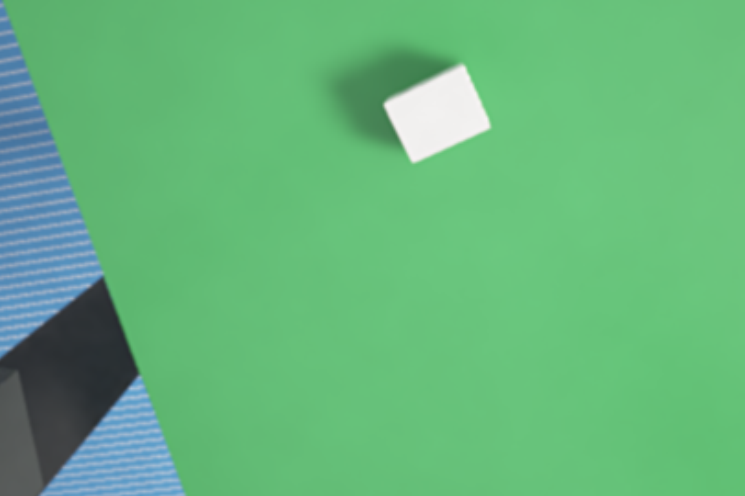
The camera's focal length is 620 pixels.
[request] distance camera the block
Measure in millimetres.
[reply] About 292 mm
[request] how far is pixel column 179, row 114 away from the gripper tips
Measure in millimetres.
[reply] About 279 mm
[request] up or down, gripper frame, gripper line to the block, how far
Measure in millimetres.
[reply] Up by 4 mm
